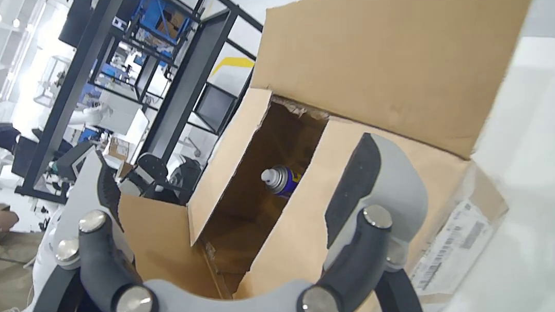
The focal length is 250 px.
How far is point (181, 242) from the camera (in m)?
0.339
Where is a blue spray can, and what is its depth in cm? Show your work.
Location: (280, 181)
Endpoints: (272, 191), (286, 167)
Size in the image = √((286 - 272)² + (191 - 167)²) = 28 px
Physical size ≈ 3.8 cm
Distance = focal length · physical size / size in the image = 250 · 3.8 / 28 = 33.9 cm
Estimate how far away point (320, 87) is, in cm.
26.5
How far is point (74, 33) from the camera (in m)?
2.391
